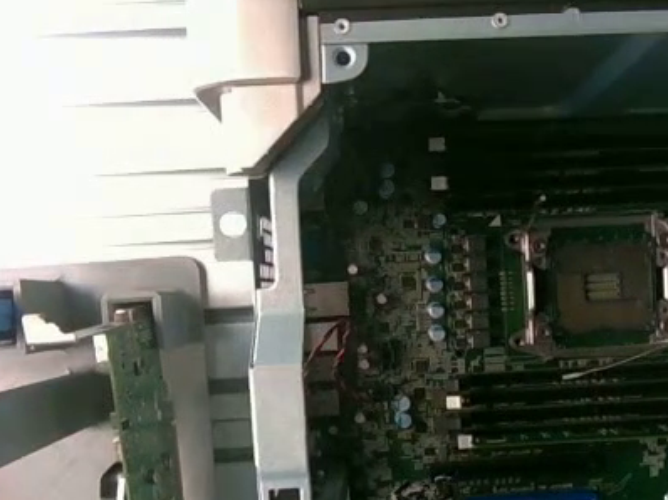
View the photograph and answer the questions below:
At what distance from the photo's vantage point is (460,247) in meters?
0.353

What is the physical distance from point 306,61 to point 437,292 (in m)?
0.172

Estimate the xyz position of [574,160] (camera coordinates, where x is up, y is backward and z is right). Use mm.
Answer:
(49, -352, 130)

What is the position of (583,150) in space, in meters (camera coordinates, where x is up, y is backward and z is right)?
(0.054, -0.352, 0.134)

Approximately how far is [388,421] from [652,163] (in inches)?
7.88

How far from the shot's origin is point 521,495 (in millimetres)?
343

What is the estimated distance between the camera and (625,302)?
0.345m

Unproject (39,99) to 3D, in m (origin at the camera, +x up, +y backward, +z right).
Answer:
(0.083, -0.396, -0.164)

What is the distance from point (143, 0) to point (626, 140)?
27.8 centimetres

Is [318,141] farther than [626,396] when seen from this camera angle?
No

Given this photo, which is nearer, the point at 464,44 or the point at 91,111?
the point at 464,44

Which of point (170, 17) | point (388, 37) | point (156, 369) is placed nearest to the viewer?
point (388, 37)

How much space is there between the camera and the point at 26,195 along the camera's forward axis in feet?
1.290

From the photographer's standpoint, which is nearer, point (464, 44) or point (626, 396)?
point (464, 44)

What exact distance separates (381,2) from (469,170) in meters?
0.153

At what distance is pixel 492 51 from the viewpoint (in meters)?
0.231

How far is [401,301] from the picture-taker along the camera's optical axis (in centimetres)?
35.5

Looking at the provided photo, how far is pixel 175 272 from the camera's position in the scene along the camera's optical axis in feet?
1.249

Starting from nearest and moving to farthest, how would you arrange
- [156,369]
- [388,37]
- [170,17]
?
1. [388,37]
2. [156,369]
3. [170,17]

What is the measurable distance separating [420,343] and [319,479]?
0.293ft

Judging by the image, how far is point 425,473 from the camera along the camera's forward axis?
0.349 metres

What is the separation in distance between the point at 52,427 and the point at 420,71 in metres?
0.240

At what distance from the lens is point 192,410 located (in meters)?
0.375
